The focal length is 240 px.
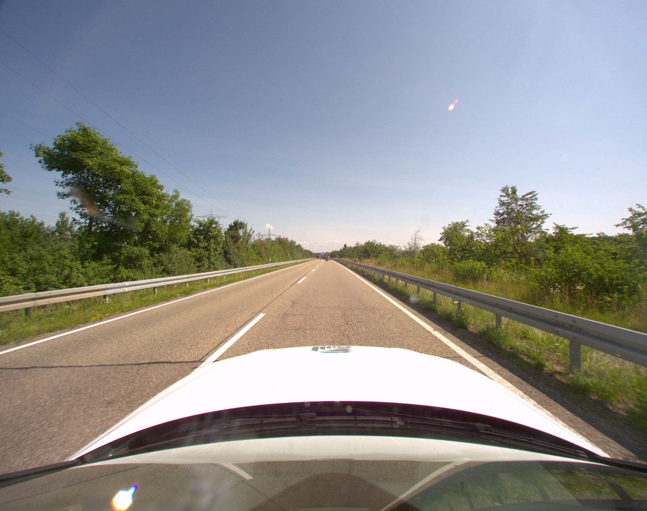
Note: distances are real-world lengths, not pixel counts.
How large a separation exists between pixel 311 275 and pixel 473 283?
1115 cm

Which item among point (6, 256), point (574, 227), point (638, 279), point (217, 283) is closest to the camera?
point (638, 279)

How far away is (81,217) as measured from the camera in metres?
13.0

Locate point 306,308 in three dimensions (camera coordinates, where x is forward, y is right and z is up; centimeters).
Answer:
(708, -62, -156)

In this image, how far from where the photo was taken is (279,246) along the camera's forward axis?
53166 mm

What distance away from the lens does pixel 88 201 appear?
13.5 meters

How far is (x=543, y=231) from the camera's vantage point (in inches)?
635

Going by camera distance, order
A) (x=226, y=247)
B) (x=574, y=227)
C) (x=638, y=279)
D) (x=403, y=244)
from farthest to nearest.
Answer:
(x=403, y=244) > (x=226, y=247) > (x=574, y=227) > (x=638, y=279)

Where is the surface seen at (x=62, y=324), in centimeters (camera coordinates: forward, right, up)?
(550, -604, -159)

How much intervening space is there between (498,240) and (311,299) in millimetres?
11957

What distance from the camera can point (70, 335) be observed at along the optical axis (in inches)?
197

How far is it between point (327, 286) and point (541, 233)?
14.9 metres

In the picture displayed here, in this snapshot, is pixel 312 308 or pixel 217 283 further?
pixel 217 283

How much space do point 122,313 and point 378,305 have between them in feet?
24.6

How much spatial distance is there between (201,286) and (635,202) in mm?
16345

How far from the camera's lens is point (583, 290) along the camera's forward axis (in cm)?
689

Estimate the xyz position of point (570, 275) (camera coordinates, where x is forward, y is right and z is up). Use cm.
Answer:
(745, 747, -64)

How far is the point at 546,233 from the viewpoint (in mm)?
16086

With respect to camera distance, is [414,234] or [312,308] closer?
[312,308]

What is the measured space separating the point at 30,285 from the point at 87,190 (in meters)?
6.86

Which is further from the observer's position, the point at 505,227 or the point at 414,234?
the point at 414,234

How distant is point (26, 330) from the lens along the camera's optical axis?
498 cm

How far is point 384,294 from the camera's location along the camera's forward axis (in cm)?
920
